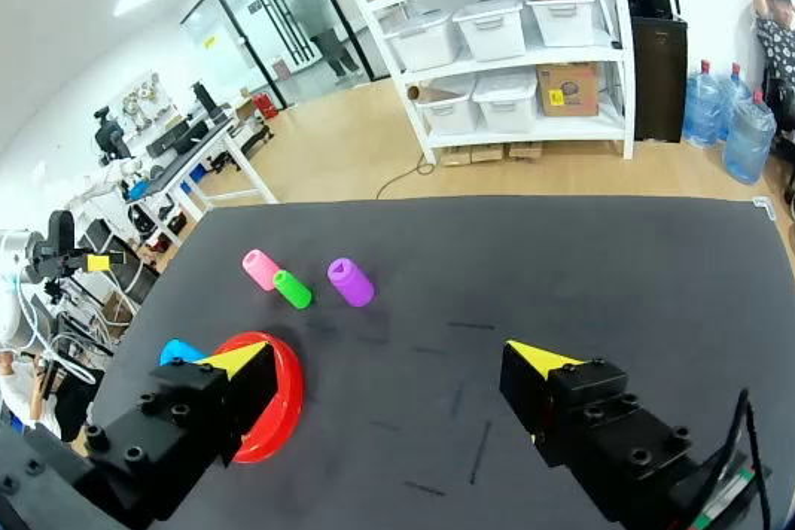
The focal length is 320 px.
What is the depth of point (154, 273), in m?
1.808
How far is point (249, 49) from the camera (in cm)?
332.1
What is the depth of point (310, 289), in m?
0.412
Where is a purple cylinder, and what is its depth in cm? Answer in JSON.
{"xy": [346, 276], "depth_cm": 33.0}
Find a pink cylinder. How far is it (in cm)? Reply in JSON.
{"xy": [256, 262], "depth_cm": 41.2}
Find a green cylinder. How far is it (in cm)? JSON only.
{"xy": [292, 291], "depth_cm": 37.1}
